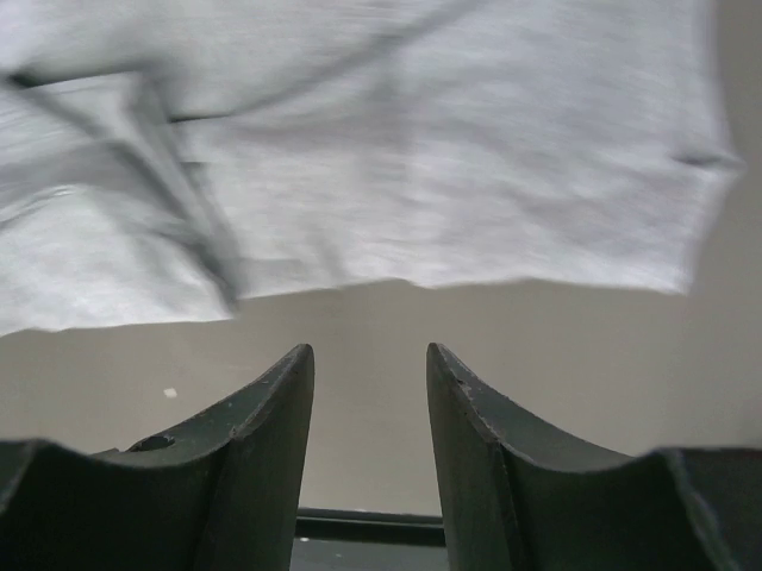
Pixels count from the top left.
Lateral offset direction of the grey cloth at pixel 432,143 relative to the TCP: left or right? right
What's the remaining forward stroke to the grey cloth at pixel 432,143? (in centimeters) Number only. 9.7
